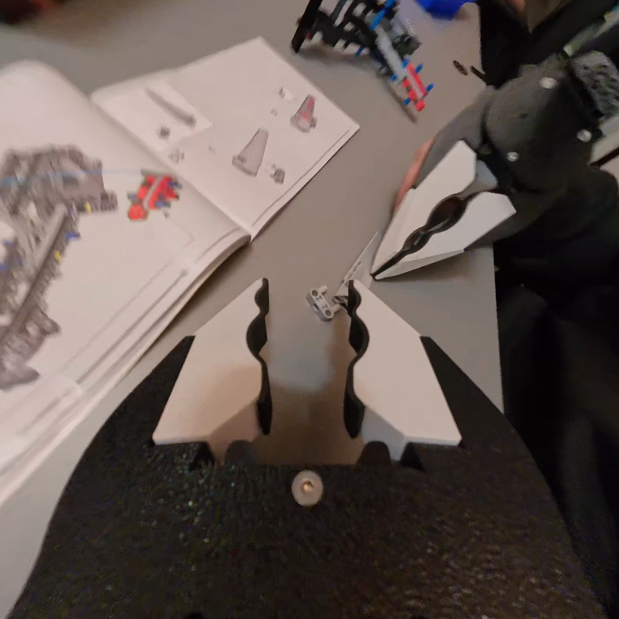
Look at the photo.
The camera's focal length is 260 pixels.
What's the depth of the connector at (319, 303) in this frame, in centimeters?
17.7 centimeters
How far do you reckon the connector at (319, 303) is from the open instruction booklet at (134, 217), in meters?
0.113 meters
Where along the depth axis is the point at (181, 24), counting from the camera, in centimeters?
21.8 centimeters
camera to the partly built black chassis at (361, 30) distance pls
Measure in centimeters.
28.2 centimeters
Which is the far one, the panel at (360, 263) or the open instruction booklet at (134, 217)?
the panel
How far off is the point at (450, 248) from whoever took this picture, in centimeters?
18.7 centimeters
